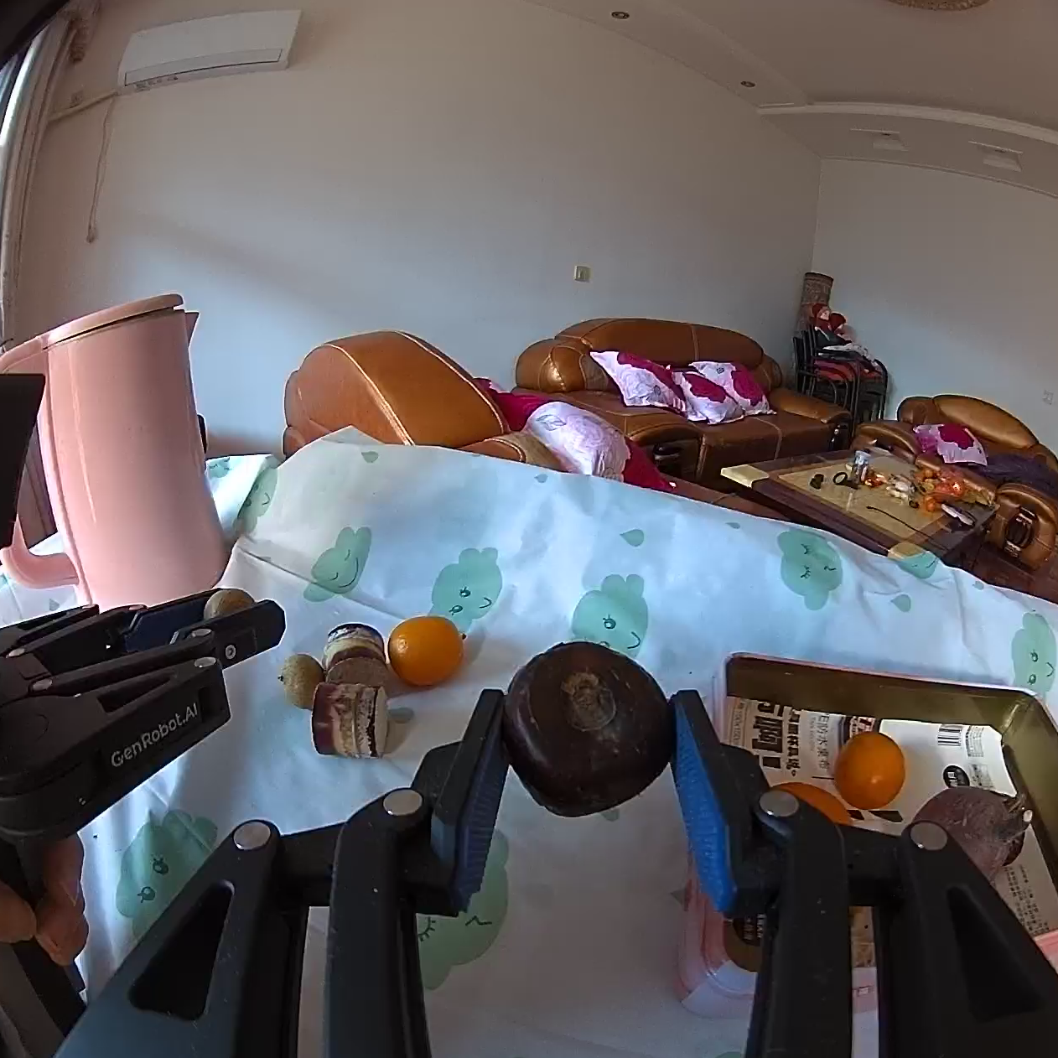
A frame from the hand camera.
If the image were wrongly displayed as its mirror image, which way would one look from the small brown round fruit near x=302, y=673 to find the dark round fruit near x=586, y=714, left or right?
a: left
b: right
-> a
If the small brown round fruit near x=302, y=673 and the dark round fruit near x=586, y=714 were accidentally swapped, on which side of the small brown round fruit near x=302, y=673 would the dark round fruit near x=586, y=714 then be, right or left?
a: left
b: right
-> a
Towing the dark round fruit near x=586, y=714 and the small brown round fruit near x=302, y=673 away from the lens together, is the small brown round fruit near x=302, y=673 the trailing one?
a: yes
b: no
-> b
Suppose someone stood far beyond both objects, looking straight back toward the camera. Which would be farther from them, the dark round fruit near x=586, y=714 or the small brown round fruit near x=302, y=673?
a: the small brown round fruit
b: the dark round fruit
-> b
